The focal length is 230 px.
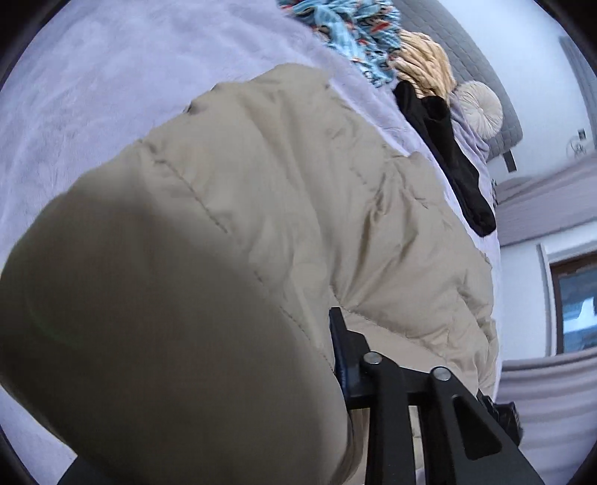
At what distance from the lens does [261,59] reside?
17.0cm

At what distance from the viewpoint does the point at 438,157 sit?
15.87 inches

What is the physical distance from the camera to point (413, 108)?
356 mm

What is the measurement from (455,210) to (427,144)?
15.1cm

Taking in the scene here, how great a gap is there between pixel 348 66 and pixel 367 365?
373 millimetres

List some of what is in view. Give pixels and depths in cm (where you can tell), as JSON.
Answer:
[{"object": "blue cartoon-print cloth", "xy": [350, 33]}, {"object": "black garment", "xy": [443, 149], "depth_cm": 41.4}, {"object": "cream knit", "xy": [421, 60]}, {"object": "big beige quilted puffer coat", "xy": [261, 208]}, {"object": "lilac bedspread", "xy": [93, 82]}]

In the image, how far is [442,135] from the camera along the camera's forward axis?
0.394m

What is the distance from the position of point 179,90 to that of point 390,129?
0.303 meters

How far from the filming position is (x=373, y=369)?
0.064 meters

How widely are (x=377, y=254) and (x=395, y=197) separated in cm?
6.0

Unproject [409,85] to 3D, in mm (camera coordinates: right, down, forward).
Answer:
(260, -400, 395)

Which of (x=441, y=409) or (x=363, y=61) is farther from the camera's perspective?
(x=363, y=61)

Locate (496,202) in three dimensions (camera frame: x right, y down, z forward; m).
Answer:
(1.624, -0.429, 1.368)

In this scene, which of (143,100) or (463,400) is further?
(143,100)

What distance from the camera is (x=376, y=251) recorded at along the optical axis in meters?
0.159

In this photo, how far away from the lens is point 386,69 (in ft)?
1.241

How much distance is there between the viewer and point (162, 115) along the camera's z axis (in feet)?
0.353

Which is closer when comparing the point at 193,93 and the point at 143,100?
the point at 143,100
